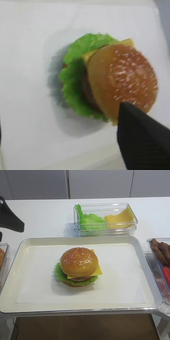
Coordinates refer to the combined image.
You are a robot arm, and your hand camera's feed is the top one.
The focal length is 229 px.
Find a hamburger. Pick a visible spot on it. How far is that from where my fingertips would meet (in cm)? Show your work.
Where the fingertips would meet: at (59, 128), depth ≈ 12.1 cm
Hamburger: at (115, 82), depth ≈ 23.8 cm
Ahead = object depth − fingertip depth = 23.8 − 12.1 = 11.7 cm
Right of the fingertips ≈ 5.9 cm
Down from the fingertips ≈ -2.1 cm
Distance = √(ahead² + right² + down²) = √(11.7² + 5.9² + (-2.1)²) = 13.3 cm
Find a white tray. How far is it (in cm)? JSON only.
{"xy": [0, 67], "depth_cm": 25.7}
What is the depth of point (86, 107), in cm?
27.3
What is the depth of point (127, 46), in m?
0.264
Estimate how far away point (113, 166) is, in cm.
30.5
